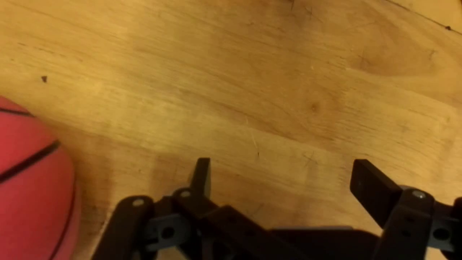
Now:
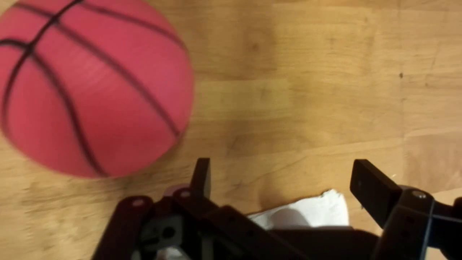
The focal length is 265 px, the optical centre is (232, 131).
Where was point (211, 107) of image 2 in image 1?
[242, 158]
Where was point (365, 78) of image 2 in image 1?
[434, 186]
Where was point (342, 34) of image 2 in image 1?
[417, 125]
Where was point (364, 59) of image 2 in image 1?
[437, 162]
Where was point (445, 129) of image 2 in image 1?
out of view
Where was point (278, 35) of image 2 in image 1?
[344, 102]
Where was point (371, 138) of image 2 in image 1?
out of view
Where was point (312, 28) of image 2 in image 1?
[385, 107]
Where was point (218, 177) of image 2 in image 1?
hidden
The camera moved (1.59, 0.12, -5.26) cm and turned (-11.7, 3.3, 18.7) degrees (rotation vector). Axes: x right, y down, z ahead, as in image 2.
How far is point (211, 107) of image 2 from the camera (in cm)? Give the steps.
In image 1: (242, 158)
Lens distortion: small
Without the rotation = (242, 158) rotated by (11.7, -3.3, -18.7) degrees = (226, 102)
Shift in x = 226 - 211 = 15 px
Pixels from centre = 226 - 232 = -6 px
Depth = (focal length * move right - pixels from centre * move ahead) / shift = (265 * 1.59 - (-6) * (-5.26)) / 15 = (421.35 - 31.56) / 15 = 389.79 / 15 = 26.0 cm
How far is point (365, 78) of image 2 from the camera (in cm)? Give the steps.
In image 1: (434, 186)
Lens distortion: small
Without the rotation = (434, 186) rotated by (11.7, -3.3, -18.7) degrees = (410, 69)
Shift in x = 410 - 365 = 45 px
Pixels from centre = 410 - 232 = 178 px
Depth = (focal length * move right - pixels from centre * move ahead) / shift = (265 * 1.59 - 178 * (-5.26)) / 45 = (421.35 - (-936.28)) / 45 = 1357.63 / 45 = 30.2 cm
